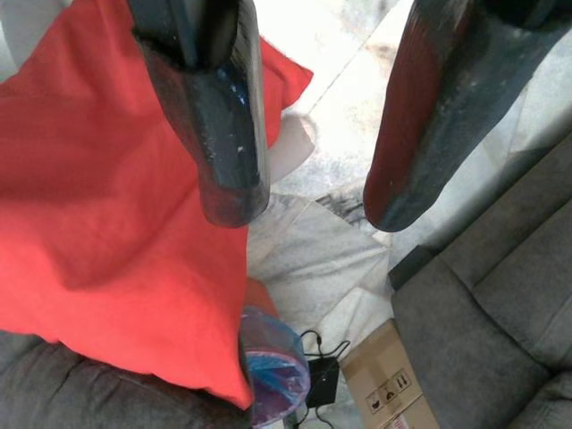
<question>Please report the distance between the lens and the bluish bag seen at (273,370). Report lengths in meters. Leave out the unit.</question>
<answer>0.763</answer>
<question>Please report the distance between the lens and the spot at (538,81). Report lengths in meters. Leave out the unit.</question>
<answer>0.772</answer>
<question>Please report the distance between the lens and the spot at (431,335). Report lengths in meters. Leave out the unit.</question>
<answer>0.779</answer>
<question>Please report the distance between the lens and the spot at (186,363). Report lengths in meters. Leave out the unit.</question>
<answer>0.297</answer>
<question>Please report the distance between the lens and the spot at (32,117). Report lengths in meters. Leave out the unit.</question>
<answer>0.333</answer>
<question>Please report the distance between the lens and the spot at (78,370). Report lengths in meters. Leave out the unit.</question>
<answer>0.297</answer>
